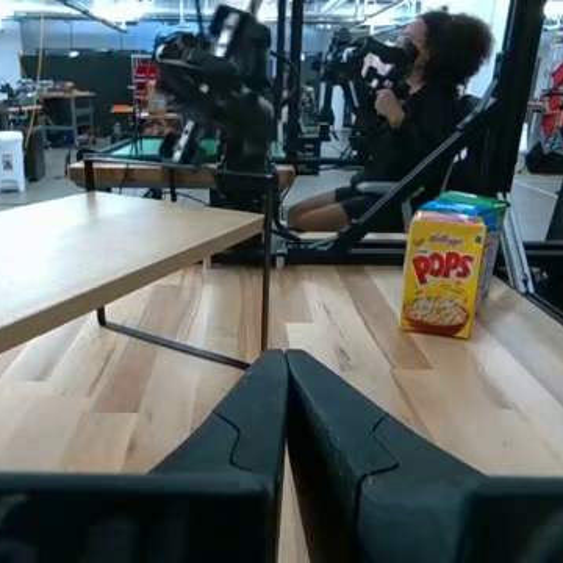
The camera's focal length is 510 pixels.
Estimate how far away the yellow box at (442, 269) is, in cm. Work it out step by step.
Physical size ≈ 12.6 cm
Edge pixels: (435, 332), (449, 215)
Size in pixels = √((449 − 435)² + (332 − 215)²) = 118 px
Depth = focal length × physical size / size in pixels = 510 × 12.6 / 118 = 54.5 cm
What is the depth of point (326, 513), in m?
0.072
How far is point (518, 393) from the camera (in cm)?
44.4
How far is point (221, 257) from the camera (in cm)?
75.5
